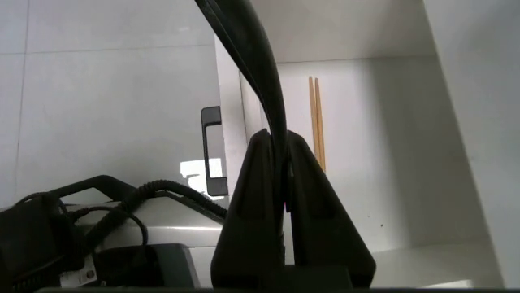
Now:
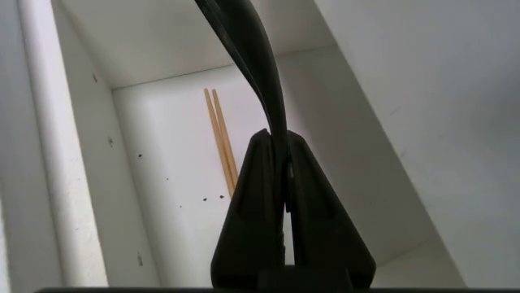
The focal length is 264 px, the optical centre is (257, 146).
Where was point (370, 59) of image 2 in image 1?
[466, 97]
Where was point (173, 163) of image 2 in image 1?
hidden
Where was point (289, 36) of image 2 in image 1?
[391, 46]
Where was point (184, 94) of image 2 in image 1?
[293, 80]
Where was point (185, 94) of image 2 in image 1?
[294, 80]
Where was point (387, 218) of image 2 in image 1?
[437, 213]
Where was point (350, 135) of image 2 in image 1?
[422, 139]
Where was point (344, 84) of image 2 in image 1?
[427, 94]
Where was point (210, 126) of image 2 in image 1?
[310, 109]
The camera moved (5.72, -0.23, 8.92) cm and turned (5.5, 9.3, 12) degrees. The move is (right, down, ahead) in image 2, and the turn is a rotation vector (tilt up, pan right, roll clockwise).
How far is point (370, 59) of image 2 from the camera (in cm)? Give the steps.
In image 1: (466, 97)
Lens distortion: small
Without the rotation = (466, 97) rotated by (-5.5, -9.3, -12) degrees = (391, 93)
Disparity in y = 93 - 59 = 34 px
Pixels from centre = 93 - 146 = -53 px
Depth = (focal length * move down - pixels from centre * move ahead) / disparity = (264 * (-0.23) - (-53) * 8.92) / 34 = (-60.72 - (-472.76)) / 34 = 412.04 / 34 = 12.1 cm
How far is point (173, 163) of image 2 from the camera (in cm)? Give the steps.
In image 1: hidden, so can't triangulate
Depth ~ 28.3 cm
